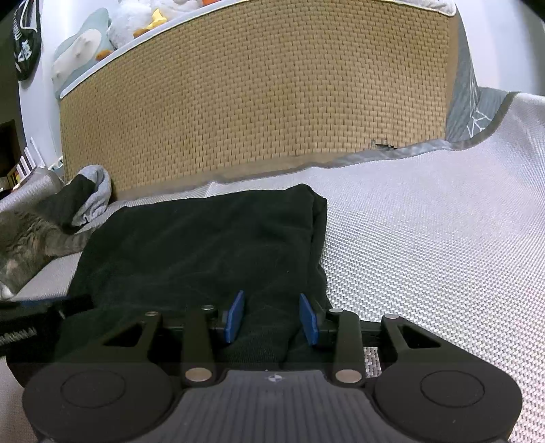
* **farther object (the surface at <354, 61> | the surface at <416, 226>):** the surface at <354, 61>
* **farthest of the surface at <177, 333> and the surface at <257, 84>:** the surface at <257, 84>
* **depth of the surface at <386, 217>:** 26.5 cm
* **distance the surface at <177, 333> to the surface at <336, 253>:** 17.9 cm
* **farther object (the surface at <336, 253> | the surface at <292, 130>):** the surface at <292, 130>
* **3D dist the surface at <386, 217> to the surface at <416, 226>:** 3.9 cm
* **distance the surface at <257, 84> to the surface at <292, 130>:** 12.3 cm
